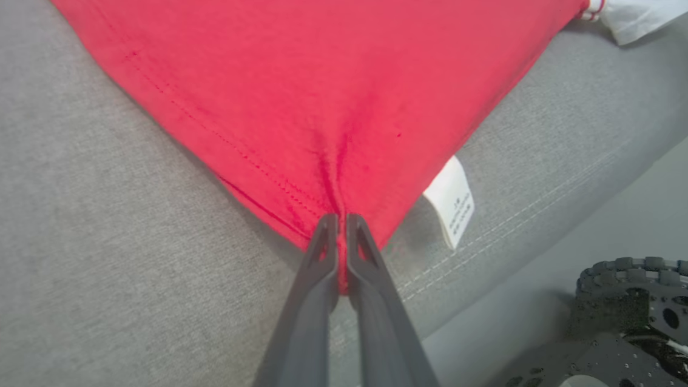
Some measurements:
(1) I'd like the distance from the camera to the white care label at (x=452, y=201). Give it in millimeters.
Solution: Close to 139 mm.
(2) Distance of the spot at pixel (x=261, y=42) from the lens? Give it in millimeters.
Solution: 162 mm or so.
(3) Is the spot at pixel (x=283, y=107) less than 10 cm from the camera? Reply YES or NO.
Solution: NO.
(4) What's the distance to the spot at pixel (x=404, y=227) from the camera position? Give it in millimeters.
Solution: I'd say 149 mm.
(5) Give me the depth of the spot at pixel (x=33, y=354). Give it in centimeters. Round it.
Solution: Roughly 10 cm.
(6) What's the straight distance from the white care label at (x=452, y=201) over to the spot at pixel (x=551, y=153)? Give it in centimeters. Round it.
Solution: Straight line: 10 cm.
